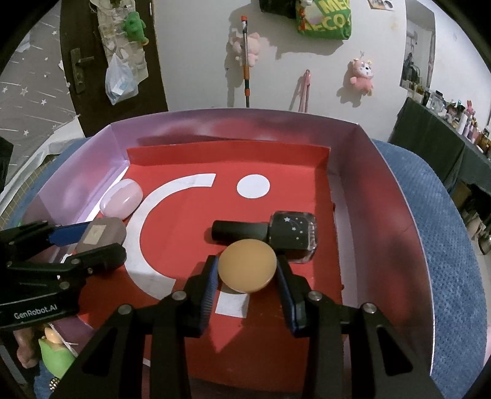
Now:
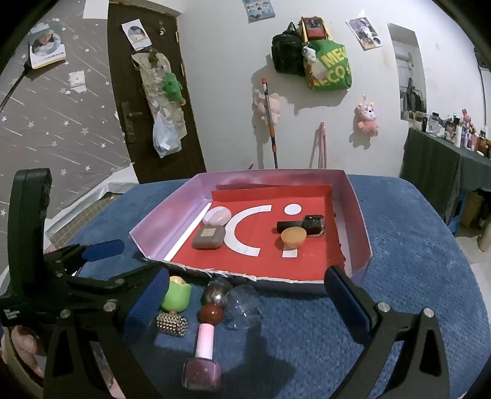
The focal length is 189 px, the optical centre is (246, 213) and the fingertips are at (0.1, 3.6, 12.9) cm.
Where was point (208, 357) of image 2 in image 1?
out of view
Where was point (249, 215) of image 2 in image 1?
[173, 194]
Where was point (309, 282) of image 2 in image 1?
out of view
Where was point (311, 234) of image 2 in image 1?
[286, 260]
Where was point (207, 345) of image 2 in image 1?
out of view
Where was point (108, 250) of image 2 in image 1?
out of view
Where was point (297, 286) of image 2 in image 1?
out of view
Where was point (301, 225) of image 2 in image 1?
[265, 236]
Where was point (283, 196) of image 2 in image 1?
[239, 158]
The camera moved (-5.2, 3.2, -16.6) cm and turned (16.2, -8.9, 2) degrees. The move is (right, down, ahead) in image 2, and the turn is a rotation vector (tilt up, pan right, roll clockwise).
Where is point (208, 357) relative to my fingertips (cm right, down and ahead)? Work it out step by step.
Match in image 1: out of view, so can't triangulate
Depth by eye ≈ 14.1 cm
Right of the camera ≈ -3.7 cm
Down from the camera ≈ 14.0 cm
From the fingertips = (right, down, depth) − fingertips = (-3.7, 14.0, 14.1) − (0.1, 3.6, 12.9) = (-3.8, 10.4, 1.2) cm
Between the fingers? no
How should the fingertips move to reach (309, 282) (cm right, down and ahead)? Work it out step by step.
Match in image 1: out of view, so can't triangulate
Depth by eye ≈ 17.3 cm
Right of the camera ≈ 6.4 cm
Down from the camera ≈ 7.0 cm
From the fingertips = (right, down, depth) − fingertips = (6.4, 7.0, 17.3) − (0.1, 3.6, 12.9) = (6.3, 3.4, 4.4) cm
Between the fingers? no
